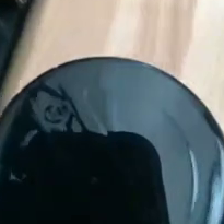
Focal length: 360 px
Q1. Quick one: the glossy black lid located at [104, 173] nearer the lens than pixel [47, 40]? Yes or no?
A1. Yes

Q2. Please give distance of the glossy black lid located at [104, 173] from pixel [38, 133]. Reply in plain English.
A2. It's about 0.6 inches.

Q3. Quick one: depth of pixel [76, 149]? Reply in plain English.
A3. The depth is 2.6 inches.

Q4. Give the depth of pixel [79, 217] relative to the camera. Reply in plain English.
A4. Maybe 2.6 inches.

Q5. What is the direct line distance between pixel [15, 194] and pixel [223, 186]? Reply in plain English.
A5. It's about 1.5 inches.

